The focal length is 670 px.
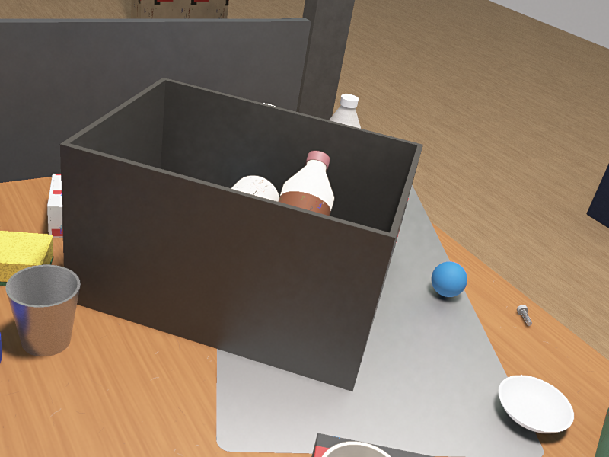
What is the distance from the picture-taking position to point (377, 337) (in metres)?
0.890

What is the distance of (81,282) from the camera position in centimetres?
82.9

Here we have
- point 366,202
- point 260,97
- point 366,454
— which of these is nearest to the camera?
point 366,454

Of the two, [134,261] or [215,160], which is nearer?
[134,261]

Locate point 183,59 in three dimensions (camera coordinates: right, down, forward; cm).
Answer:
(-23.3, -32.6, 129.4)

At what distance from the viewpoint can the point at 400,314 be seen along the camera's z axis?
3.086 feet

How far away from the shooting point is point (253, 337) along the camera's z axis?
0.798 metres

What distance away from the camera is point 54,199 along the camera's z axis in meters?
0.950

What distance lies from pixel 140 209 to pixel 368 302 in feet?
0.901

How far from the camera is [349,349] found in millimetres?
768

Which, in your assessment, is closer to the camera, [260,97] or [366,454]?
[366,454]

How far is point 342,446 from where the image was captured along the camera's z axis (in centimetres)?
61.5

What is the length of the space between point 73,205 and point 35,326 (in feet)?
0.468

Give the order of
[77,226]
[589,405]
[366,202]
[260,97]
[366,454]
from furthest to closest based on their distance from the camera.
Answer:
[260,97], [366,202], [589,405], [77,226], [366,454]

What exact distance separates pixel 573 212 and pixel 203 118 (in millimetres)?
2139

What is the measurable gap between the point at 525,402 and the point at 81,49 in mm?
920

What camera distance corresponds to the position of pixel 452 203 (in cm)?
260.2

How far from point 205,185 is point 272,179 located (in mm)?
275

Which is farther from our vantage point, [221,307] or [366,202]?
[366,202]

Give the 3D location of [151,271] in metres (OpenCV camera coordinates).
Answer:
(-0.180, 0.051, 0.790)

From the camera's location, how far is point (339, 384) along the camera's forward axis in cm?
79.7

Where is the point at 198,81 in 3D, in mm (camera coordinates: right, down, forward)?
(-212, -292, 1336)

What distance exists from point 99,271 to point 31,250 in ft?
0.391
